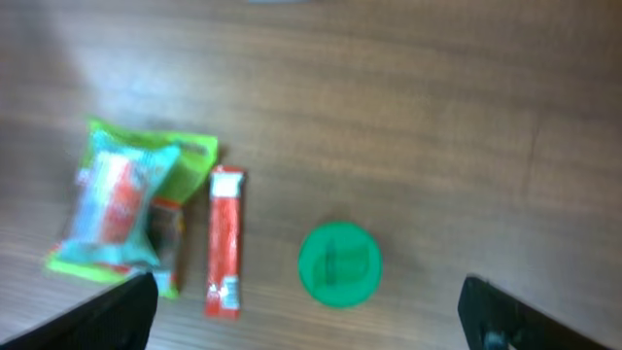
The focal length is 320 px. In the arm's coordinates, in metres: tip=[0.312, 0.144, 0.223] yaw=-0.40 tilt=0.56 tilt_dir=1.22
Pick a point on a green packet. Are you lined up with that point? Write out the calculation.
Green packet: at (187, 178)
Spot straight below the gripper: (315, 238)
Error right in the picture ≈ -0.134 m
Error up in the picture ≈ 0.061 m
Picture right, in the arm's axes = (cos(yaw), sin(yaw)) = (cos(-0.40), sin(-0.40)) = (0.921, -0.389)
Picture up, in the arm's axes = (-sin(yaw), cos(yaw)) = (0.389, 0.921)
Move = error right * picture right + error up * picture up = -0.134 * (0.921, -0.389) + 0.061 * (0.389, 0.921) = (-0.100, 0.108) m
Goal = tip + move = (0.312, 0.144) + (-0.100, 0.108) = (0.212, 0.252) m
Distance to move = sqrt((-0.100)^2 + 0.108^2) = 0.147 m
Lined up (within 0.02 m)? 0.147 >= 0.02, so no
